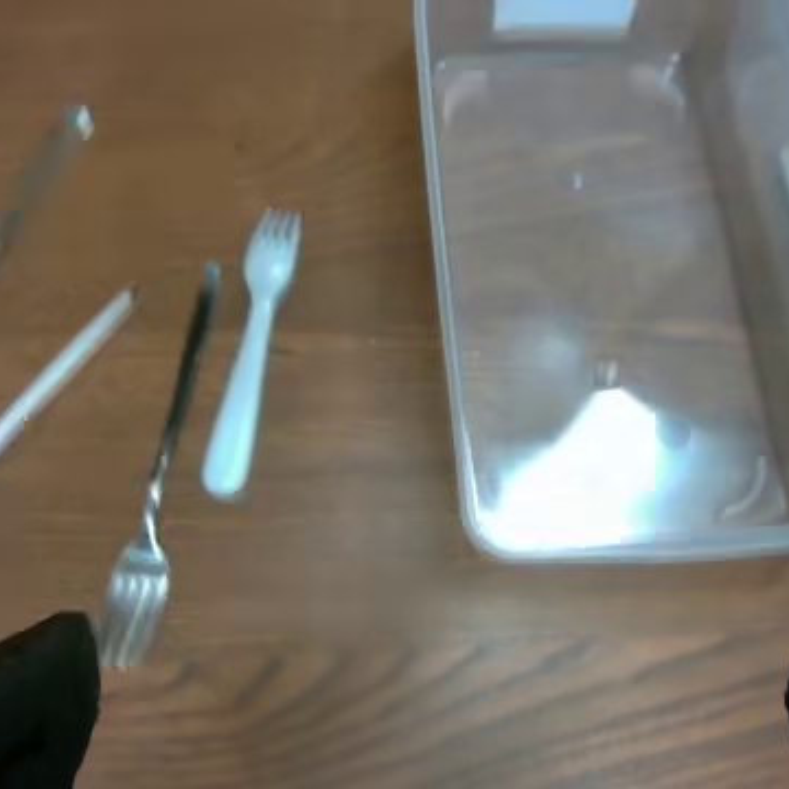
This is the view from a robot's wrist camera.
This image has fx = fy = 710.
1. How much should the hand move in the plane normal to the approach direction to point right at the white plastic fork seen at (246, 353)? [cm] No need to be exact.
Left: 10 cm / down: 7 cm
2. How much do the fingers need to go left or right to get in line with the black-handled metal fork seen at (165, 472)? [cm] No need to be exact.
Left: 14 cm
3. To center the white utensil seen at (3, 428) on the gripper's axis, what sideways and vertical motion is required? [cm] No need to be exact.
Left: 22 cm / down: 9 cm
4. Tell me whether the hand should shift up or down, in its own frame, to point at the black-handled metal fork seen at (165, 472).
Down
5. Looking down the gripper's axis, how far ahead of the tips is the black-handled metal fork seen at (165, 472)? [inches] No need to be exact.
About 9 in
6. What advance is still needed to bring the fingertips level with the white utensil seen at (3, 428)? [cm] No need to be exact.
About 23 cm
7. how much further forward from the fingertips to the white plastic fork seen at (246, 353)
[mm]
About 266 mm
